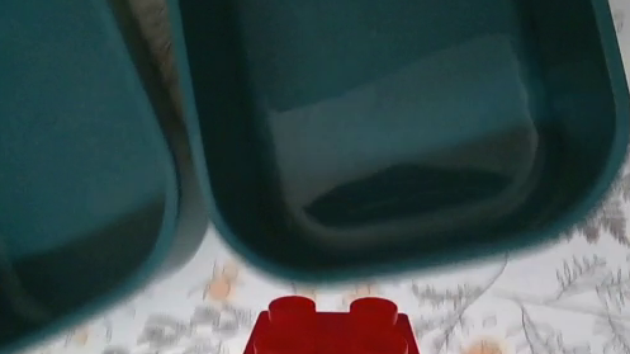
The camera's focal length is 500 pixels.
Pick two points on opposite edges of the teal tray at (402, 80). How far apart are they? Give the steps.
True size ≈ 16.4 cm
Opposite edges: (185, 104), (615, 39)
Size in pixels = √((615 - 185)² + (104 - 39)²) = 435 px
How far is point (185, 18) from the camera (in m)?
0.212
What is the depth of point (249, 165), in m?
0.248
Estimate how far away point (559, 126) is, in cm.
22.1
